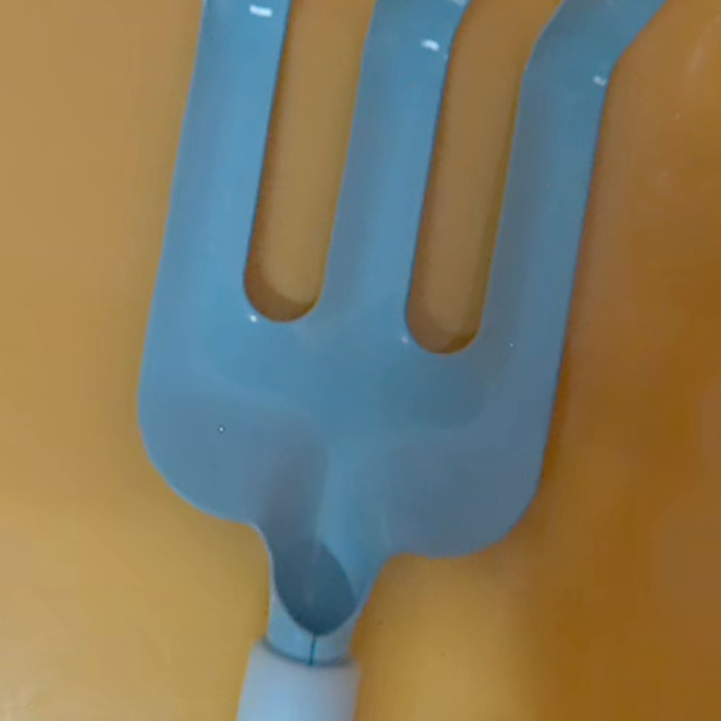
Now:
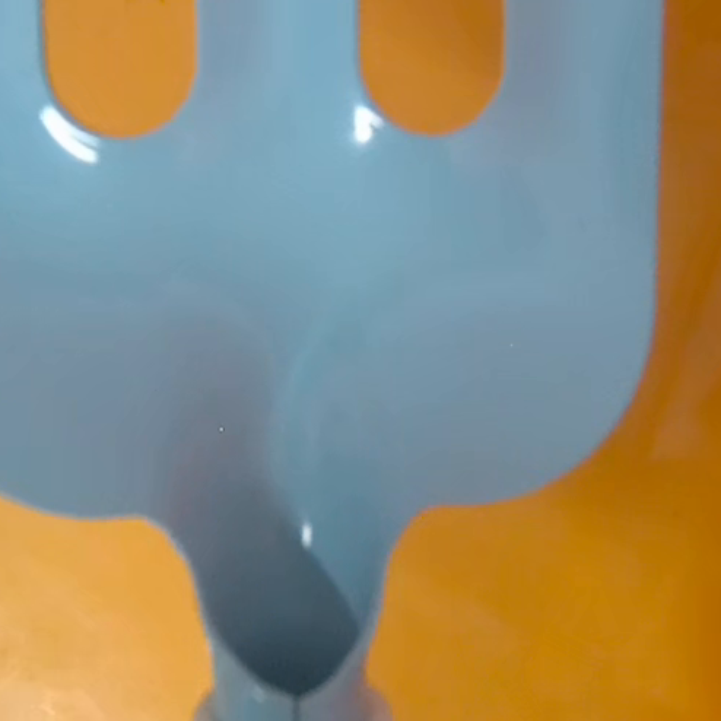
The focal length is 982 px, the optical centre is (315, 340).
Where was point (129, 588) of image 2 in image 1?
out of view
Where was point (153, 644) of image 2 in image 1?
out of view
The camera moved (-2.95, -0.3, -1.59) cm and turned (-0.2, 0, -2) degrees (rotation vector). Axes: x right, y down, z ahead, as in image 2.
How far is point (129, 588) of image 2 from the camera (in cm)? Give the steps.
Same point in image 1: out of view, so can't triangulate
Depth ≈ 17.4 cm
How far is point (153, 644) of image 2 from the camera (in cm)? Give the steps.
Same point in image 1: out of view, so can't triangulate
Depth ≈ 17.4 cm
